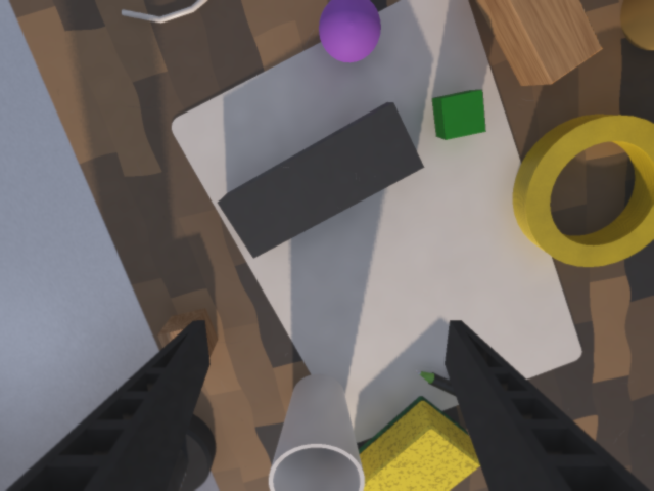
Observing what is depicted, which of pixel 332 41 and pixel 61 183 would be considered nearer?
pixel 332 41

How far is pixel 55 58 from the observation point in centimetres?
30.1

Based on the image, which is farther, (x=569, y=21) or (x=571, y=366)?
(x=571, y=366)

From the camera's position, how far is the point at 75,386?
1411 millimetres

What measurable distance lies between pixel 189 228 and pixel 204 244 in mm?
18

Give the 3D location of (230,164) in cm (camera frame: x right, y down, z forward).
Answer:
(-7.3, -6.1, 32.4)

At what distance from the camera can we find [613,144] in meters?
0.321

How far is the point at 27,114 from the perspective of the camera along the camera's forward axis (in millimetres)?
1134

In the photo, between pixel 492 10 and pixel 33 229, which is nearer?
pixel 492 10

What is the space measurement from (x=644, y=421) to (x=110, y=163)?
52.1 centimetres

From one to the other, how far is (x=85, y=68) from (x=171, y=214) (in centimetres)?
11.7

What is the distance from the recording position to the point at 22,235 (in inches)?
48.93

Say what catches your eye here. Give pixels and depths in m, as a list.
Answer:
- cup (321, 428): 0.310 m
- ball (349, 29): 0.258 m
- block (322, 180): 0.296 m
- sponge (418, 452): 0.362 m

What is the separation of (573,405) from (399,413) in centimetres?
16.2

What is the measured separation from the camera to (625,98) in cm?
31.0

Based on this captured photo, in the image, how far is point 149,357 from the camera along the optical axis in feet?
4.515

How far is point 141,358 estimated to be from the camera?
54.22 inches

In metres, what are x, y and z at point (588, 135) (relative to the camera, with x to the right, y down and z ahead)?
(0.179, -0.075, 0.294)
